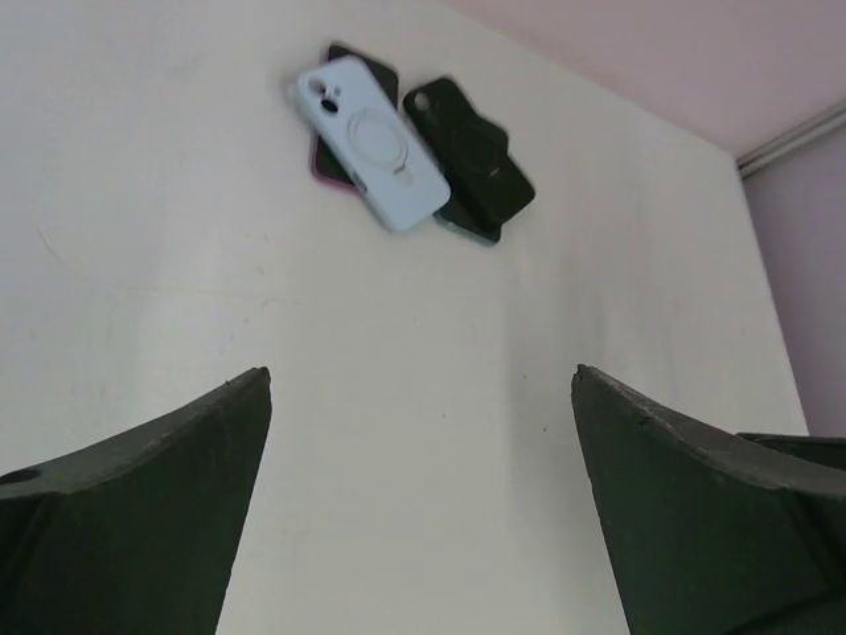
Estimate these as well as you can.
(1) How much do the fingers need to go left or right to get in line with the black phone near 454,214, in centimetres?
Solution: Right: 3.3 centimetres.
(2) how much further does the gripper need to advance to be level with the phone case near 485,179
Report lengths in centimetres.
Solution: 32.6 centimetres.
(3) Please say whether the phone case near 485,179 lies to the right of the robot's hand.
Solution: Yes.
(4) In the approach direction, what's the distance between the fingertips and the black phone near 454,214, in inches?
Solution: 11.3 inches.
